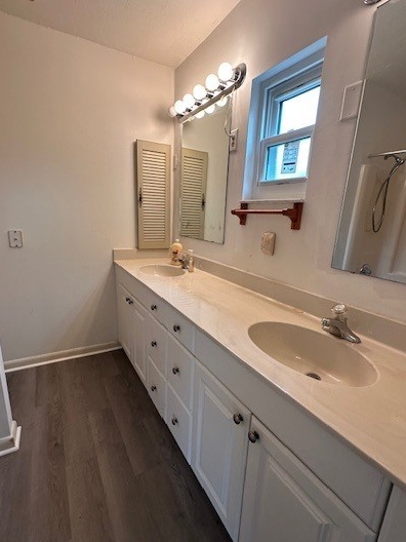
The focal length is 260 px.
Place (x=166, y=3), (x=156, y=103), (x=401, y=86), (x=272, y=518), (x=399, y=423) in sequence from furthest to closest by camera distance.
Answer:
(x=156, y=103), (x=166, y=3), (x=401, y=86), (x=272, y=518), (x=399, y=423)

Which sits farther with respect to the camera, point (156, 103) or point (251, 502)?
point (156, 103)

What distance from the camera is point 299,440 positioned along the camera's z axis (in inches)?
23.7

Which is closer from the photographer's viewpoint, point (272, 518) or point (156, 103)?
point (272, 518)

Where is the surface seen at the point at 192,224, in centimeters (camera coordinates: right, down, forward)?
(-8, -35, 203)

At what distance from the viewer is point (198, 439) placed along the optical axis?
106 cm

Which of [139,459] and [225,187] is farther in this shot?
[225,187]

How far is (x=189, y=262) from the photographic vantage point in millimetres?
1889

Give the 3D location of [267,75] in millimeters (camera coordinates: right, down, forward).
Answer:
(317, -957, 1337)

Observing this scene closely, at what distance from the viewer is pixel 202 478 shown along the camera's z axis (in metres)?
1.05

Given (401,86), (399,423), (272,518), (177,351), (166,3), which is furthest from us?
(166,3)

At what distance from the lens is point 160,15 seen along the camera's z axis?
1549 mm

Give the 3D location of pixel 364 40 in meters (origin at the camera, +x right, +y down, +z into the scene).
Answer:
(0.55, -0.78, 0.94)

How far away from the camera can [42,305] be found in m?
1.99

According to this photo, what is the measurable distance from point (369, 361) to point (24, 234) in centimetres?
211

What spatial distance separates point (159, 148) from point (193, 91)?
0.52m

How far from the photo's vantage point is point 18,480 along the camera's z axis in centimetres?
114

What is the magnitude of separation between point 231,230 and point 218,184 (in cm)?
33

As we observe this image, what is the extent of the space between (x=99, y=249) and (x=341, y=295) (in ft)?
5.78

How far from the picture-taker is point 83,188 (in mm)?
1963

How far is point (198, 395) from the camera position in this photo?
104cm

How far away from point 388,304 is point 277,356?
428 millimetres

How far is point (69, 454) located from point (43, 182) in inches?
66.5
